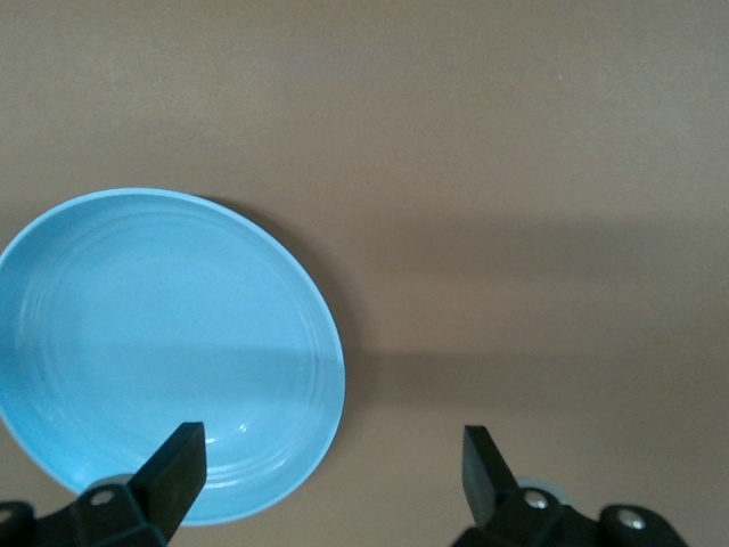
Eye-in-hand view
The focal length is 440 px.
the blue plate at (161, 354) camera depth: 25.8cm
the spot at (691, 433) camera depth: 26.1cm
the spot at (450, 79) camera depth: 21.8cm
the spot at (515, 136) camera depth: 22.3cm
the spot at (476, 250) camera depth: 23.8cm
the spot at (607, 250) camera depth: 23.6cm
